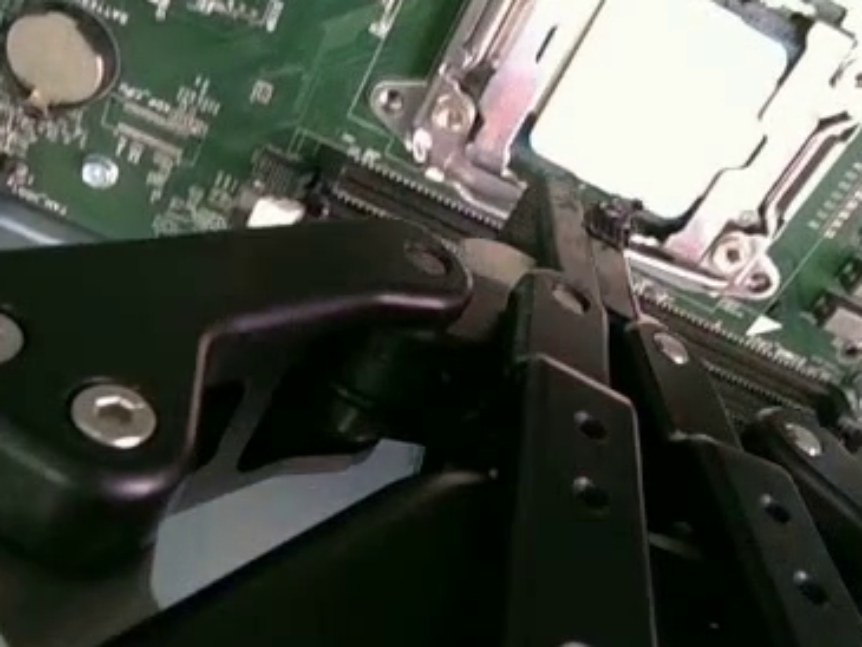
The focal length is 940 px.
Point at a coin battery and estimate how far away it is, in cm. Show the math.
Pixel: (57, 55)
Edge pixels: (14, 81), (105, 26)
Apparent size = sqrt((105 - 14)**2 + (81 - 26)**2) = 106 px
True size ~ 2.3 cm
Distance = focal length * true size / apparent size = 940 * 2.3 / 106 = 20.4 cm
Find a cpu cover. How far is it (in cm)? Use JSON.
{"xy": [818, 119], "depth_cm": 19.5}
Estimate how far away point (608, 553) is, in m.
0.08
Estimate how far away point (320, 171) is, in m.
0.20
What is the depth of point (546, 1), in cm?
18.1
